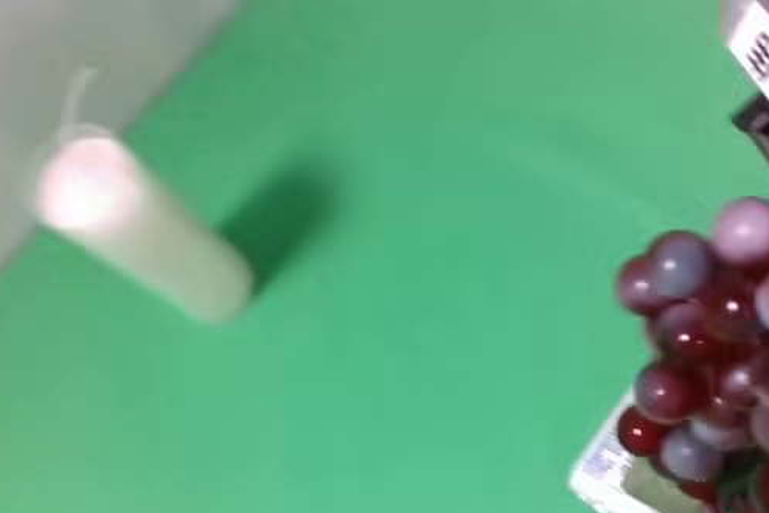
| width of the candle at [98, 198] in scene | 4.5cm |
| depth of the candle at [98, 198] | 43.0cm |
